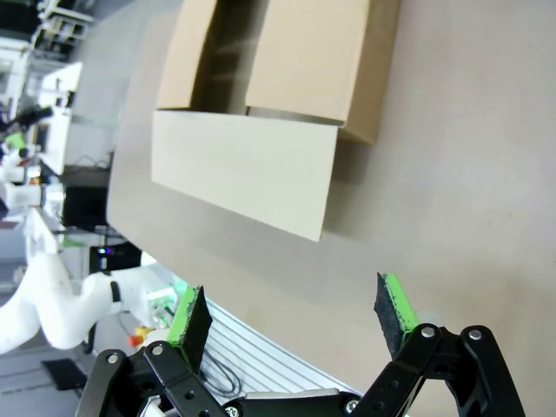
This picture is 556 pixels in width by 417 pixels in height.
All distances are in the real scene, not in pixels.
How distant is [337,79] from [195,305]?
25.9cm

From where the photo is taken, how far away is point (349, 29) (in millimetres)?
283

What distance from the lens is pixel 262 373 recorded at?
680 mm

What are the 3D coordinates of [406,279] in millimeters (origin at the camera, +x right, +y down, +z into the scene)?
(157, 79, 361)

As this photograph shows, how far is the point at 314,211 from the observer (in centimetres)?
32.7

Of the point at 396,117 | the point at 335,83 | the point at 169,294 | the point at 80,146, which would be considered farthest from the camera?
the point at 80,146

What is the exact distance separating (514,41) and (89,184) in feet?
6.311

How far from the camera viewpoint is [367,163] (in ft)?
1.279

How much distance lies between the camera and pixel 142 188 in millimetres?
704

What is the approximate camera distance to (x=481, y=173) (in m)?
0.305

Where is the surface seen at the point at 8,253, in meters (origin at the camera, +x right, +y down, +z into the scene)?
(-4.368, 0.622, 3.731)

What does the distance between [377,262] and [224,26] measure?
0.511 metres

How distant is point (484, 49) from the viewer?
28.8cm

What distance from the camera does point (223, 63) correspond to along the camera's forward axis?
535mm

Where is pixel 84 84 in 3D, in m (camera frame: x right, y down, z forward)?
(-2.525, -1.694, 3.329)

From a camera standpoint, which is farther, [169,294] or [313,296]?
[169,294]

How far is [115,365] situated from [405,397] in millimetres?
93

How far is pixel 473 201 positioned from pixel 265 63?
0.284 m

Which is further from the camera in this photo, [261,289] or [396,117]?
[261,289]

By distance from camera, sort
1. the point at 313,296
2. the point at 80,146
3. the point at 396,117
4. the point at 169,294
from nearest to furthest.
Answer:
1. the point at 396,117
2. the point at 313,296
3. the point at 169,294
4. the point at 80,146

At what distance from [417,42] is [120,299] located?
83.8 centimetres

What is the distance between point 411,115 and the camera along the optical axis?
353mm

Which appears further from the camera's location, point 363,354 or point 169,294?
point 169,294
